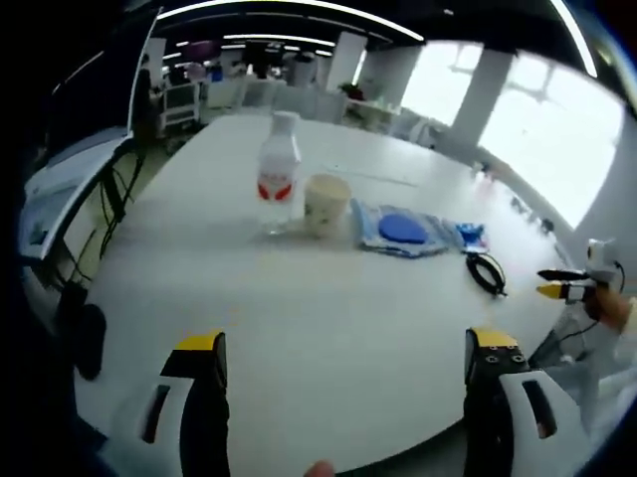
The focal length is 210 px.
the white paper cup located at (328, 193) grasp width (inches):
2
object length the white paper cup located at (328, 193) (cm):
9
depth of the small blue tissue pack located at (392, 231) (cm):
38
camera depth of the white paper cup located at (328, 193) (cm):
30
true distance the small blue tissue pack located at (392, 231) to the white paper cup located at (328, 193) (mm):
146
